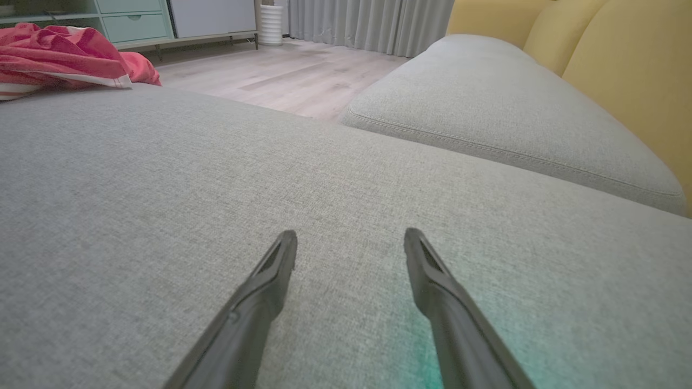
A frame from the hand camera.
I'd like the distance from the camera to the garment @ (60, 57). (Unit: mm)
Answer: approx. 262 millimetres
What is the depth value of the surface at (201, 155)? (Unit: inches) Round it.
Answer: approx. 7 inches
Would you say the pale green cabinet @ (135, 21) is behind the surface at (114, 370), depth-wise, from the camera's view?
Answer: yes
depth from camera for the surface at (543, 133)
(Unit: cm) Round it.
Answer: approx. 38 centimetres
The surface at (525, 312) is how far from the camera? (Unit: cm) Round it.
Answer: approx. 11 centimetres
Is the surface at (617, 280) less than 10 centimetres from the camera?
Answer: no
